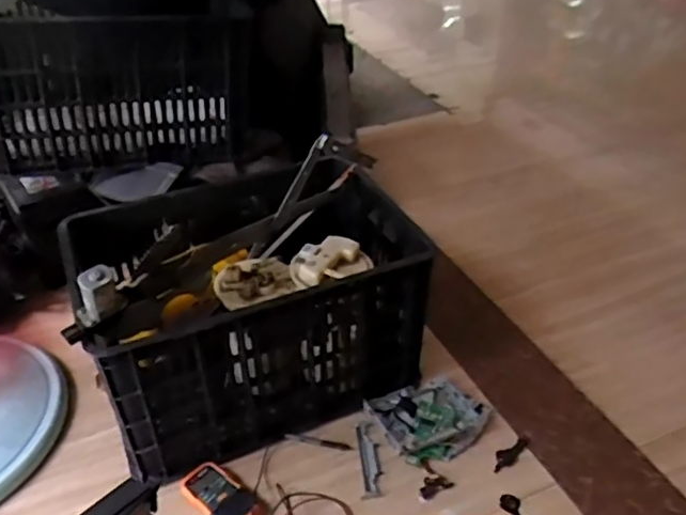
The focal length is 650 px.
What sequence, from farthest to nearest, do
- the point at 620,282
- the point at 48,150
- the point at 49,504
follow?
1. the point at 620,282
2. the point at 48,150
3. the point at 49,504

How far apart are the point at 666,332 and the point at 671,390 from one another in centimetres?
19.2

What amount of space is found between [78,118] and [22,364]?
0.43 m

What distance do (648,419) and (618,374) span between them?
0.308 ft

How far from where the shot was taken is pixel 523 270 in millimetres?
1511

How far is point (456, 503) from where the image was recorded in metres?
0.94

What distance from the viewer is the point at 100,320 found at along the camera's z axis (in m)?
0.77

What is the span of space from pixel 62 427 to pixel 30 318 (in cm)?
29.8

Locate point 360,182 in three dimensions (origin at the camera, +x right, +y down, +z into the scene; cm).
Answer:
(2.9, -12.5, 107.7)

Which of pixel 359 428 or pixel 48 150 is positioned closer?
pixel 359 428

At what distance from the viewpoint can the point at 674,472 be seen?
3.344 feet

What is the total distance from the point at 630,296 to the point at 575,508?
68.1 cm

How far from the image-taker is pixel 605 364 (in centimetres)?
123.6

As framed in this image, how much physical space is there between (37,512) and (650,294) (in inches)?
51.91

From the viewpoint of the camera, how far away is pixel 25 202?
4.041ft

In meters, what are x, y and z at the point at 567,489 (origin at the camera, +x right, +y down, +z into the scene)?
(0.339, 0.350, 0.975)

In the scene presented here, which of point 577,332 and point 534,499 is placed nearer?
point 534,499

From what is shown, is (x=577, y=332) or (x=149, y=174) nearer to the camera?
(x=149, y=174)

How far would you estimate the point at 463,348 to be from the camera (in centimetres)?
116.5

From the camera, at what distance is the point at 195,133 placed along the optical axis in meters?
1.20

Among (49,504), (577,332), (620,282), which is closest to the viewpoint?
(49,504)

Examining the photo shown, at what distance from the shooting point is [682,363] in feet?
4.21

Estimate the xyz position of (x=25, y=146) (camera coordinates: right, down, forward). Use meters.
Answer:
(-0.550, -0.191, 1.119)
